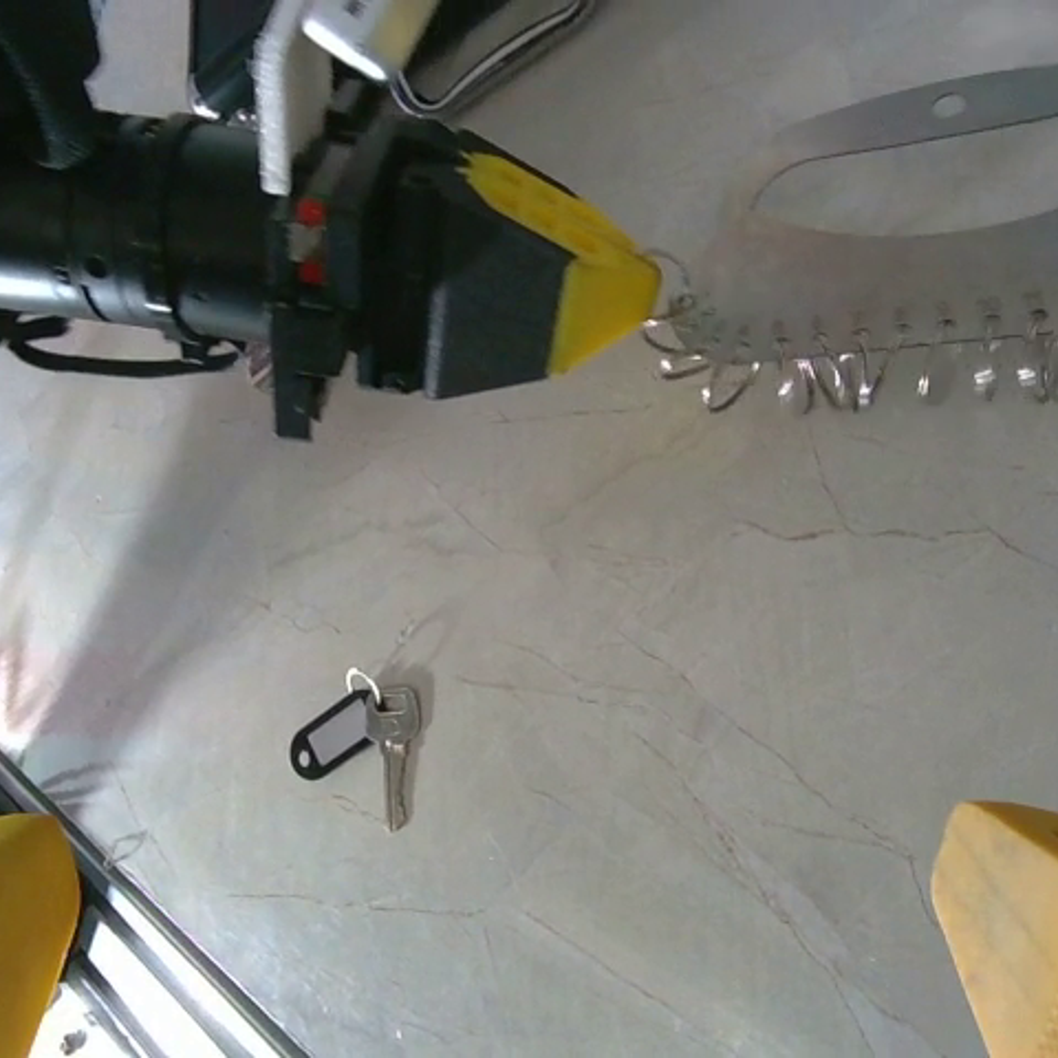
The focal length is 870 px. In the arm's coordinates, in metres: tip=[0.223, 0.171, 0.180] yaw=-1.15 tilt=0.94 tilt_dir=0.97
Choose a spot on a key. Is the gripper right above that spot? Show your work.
Key: at (393, 710)
Spot straight below the gripper: (883, 824)
Error right in the picture ≈ -0.173 m
Error up in the picture ≈ 0.041 m
Picture right, in the arm's axes = (cos(yaw), sin(yaw)) = (cos(-1.15), sin(-1.15)) = (0.408, -0.913)
Picture up, in the arm's axes = (-sin(yaw), cos(yaw)) = (0.913, 0.408)
Move = error right × picture right + error up × picture up = -0.173 × (0.408, -0.913) + 0.041 × (0.913, 0.408) = (-0.033, 0.175) m
Goal = tip + move = (0.223, 0.171) + (-0.033, 0.175) = (0.190, 0.346) m
Length of the move = √((-0.033)² + 0.175²) = 0.178 m
Lined up (within 0.02 m)? 0.178 ≥ 0.02, so no
